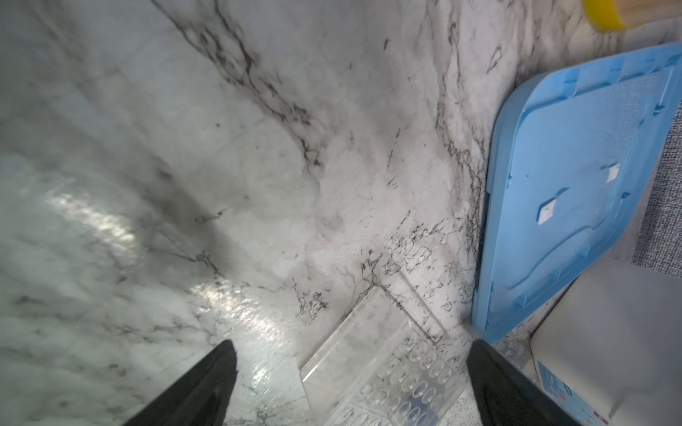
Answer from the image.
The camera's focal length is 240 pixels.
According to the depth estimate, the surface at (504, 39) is 5.9 in from the camera.
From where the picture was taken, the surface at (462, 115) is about 6.1 in away.
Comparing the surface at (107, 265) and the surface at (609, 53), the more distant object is the surface at (609, 53).
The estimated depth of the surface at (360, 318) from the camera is 6.7 in.
